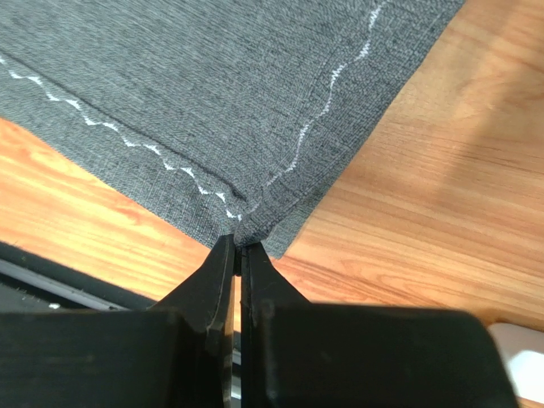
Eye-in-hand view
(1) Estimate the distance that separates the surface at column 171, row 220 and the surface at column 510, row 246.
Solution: 171 millimeters
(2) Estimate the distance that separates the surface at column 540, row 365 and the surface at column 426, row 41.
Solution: 160 millimeters
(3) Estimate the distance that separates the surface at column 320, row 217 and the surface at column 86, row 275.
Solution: 163 millimeters
